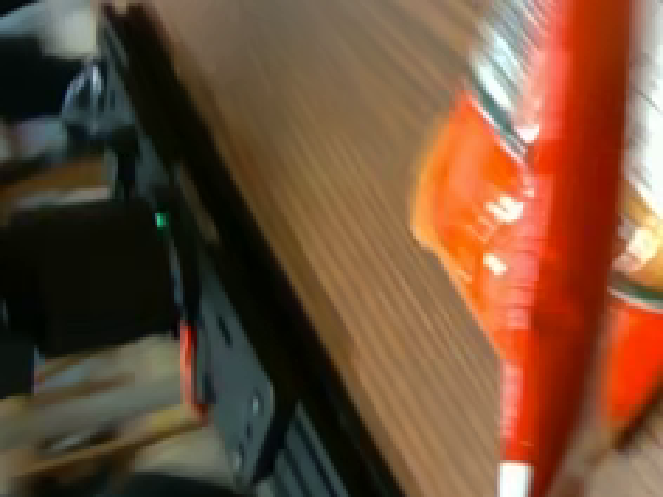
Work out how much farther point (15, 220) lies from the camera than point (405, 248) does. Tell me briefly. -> About 82 mm.
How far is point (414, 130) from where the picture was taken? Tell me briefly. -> It's about 286 mm away.
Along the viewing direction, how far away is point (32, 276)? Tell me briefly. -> I'd say 371 mm.
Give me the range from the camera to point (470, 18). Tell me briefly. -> It's 251 mm away.
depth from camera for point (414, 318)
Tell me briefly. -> Close to 303 mm.
